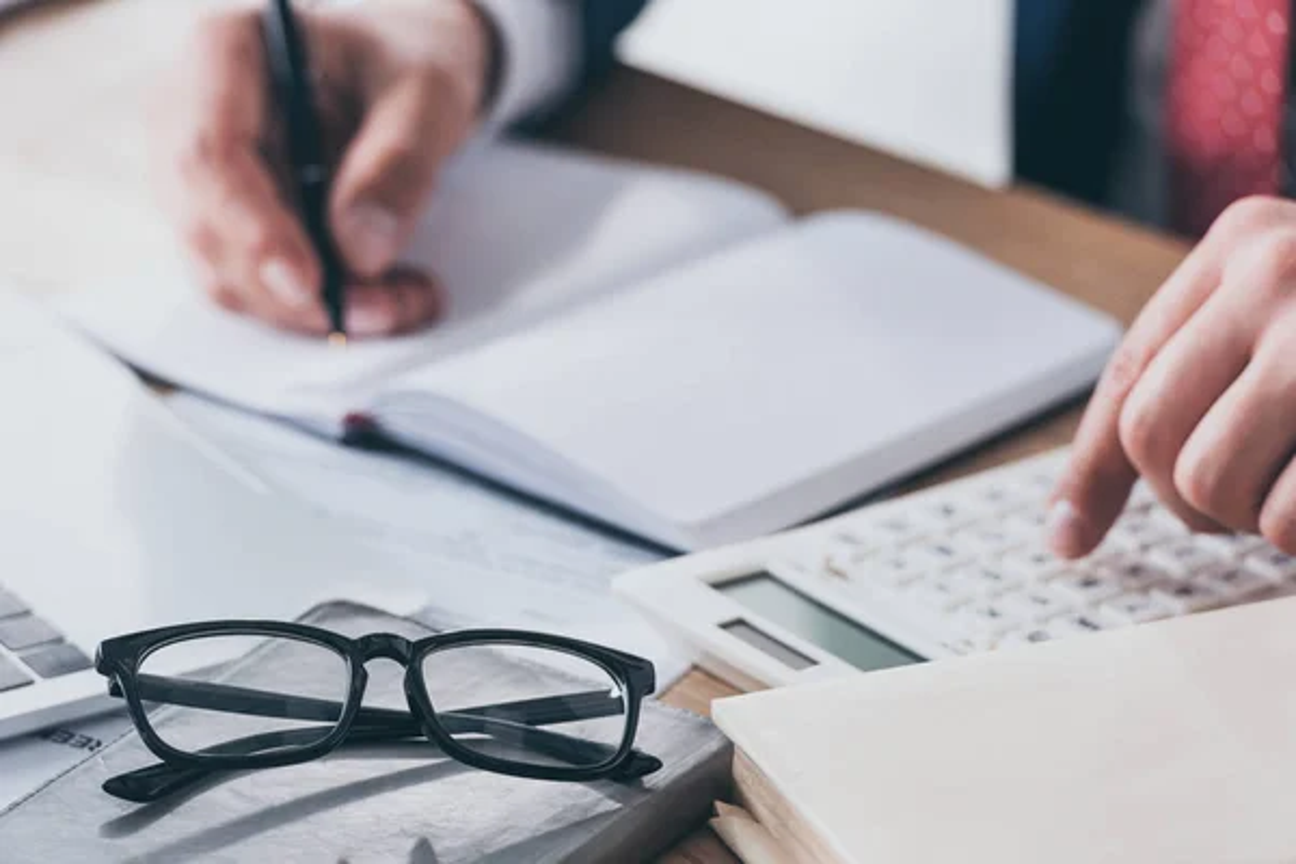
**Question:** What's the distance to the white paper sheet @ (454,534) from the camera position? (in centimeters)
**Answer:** 79.3 cm.

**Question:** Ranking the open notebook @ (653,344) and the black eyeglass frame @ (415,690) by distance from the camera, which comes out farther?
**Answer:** The open notebook.

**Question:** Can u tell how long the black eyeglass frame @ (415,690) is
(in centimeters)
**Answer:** 12.8 cm.

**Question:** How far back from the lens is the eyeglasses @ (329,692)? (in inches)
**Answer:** 25.2 in.

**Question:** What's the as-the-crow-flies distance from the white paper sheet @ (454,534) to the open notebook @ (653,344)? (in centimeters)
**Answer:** 10.5 cm.

